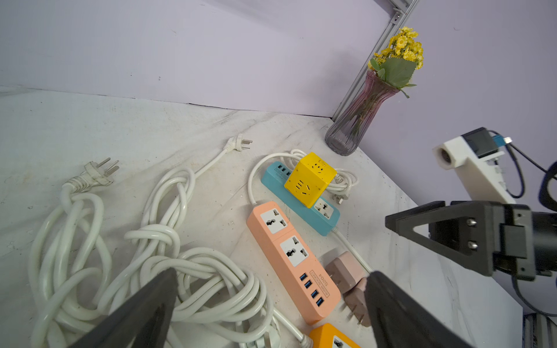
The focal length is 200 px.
Prompt: is the plug at (x=345, y=271) left of the jaws
Response: nope

Prompt: is the socket strip at (x=314, y=293) left of the jaws
Response: nope

Prompt: Does the TCP fall short of the plug at (x=345, y=271) after 200 millimeters along its heading?
Response: nope

Prompt: Which direction along the image's vertical axis must the gripper shift to point at the socket strip at (x=314, y=293)?
Response: down

